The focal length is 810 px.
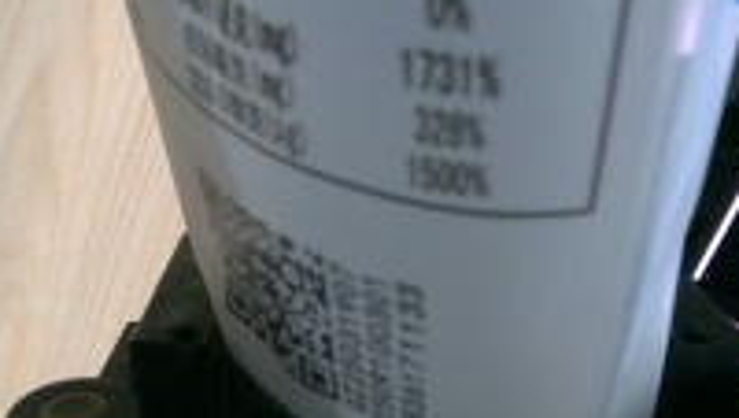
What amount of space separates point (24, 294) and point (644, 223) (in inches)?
9.95

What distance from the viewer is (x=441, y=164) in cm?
5.5

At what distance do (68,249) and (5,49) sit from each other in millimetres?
85

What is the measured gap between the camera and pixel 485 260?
2.33 inches

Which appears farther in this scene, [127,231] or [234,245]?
[127,231]

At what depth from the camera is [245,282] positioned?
2.84 inches

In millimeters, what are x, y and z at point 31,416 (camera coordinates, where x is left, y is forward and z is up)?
(29, 67, -18)

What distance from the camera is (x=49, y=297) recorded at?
280 mm

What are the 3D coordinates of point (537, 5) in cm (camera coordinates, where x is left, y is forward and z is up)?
(-1.0, 4.7, 1.2)

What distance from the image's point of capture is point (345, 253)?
63 mm

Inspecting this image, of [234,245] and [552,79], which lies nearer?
[552,79]

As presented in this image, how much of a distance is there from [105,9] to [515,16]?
0.220 meters

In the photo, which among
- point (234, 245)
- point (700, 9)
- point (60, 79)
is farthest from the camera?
point (60, 79)

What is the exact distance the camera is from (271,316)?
7.2 cm

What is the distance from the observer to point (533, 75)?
0.050 meters

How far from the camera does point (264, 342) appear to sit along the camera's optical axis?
2.97 inches

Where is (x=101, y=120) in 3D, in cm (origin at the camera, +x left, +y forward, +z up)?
(8.9, 26.3, 2.9)

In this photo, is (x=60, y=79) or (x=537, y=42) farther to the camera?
(x=60, y=79)

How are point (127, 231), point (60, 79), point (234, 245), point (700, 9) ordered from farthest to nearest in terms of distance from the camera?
point (127, 231) → point (60, 79) → point (234, 245) → point (700, 9)

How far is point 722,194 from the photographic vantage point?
6.099ft
